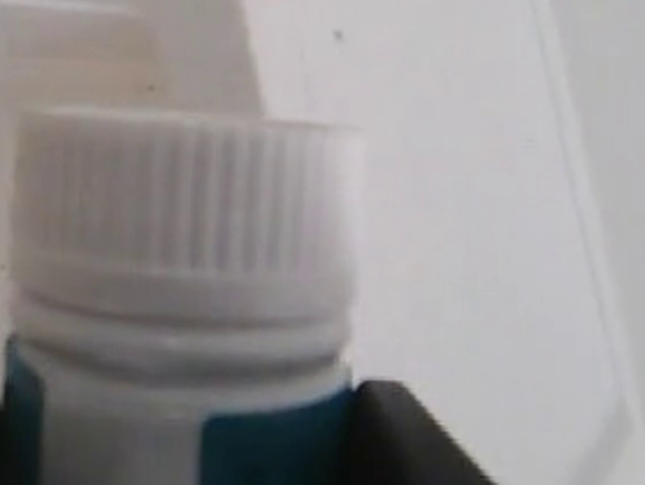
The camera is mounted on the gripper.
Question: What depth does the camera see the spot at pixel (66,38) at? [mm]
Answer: I'd estimate 216mm.

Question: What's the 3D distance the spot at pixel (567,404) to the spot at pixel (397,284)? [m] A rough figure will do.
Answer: Around 0.12m, point to point.

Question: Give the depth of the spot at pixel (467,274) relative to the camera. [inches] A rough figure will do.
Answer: The spot at pixel (467,274) sits about 10in away.

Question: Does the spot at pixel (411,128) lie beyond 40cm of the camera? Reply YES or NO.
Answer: NO.

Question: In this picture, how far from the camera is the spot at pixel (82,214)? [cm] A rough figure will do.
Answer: 10cm or so.

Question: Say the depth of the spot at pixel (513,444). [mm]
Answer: I'd estimate 273mm.

